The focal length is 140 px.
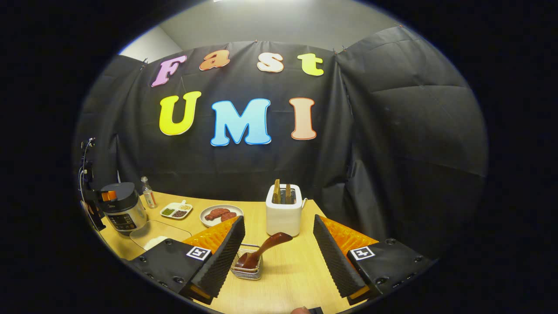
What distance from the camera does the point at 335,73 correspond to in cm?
86.4

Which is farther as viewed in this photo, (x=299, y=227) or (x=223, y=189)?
(x=223, y=189)

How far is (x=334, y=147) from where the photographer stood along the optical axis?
2.913 ft

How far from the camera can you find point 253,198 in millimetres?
852

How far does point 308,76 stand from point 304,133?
515 mm

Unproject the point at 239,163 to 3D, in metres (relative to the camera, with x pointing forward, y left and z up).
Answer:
(0.813, 0.244, -0.026)

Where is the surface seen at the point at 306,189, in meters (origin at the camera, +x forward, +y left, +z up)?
(0.925, -0.175, -0.226)

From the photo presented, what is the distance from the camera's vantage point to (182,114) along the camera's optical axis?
69.9 centimetres

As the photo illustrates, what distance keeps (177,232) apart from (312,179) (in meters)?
0.870

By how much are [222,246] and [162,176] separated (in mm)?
1013

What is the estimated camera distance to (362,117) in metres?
0.736

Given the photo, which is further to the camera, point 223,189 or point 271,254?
point 223,189

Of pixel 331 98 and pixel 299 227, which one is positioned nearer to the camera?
pixel 299 227

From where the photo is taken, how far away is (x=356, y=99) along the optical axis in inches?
29.81

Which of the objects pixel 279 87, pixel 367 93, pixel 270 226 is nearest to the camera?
pixel 270 226

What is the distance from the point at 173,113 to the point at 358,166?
1.288 m

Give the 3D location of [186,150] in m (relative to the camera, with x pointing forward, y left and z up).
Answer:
(0.737, 0.598, 0.070)

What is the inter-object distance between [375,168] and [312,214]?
46.3cm

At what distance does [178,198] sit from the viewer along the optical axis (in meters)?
0.699

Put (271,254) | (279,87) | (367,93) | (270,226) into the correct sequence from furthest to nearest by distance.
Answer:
(279,87)
(367,93)
(270,226)
(271,254)

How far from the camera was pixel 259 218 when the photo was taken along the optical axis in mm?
580

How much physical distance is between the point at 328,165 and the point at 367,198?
0.364 metres

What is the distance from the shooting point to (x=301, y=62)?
831 millimetres
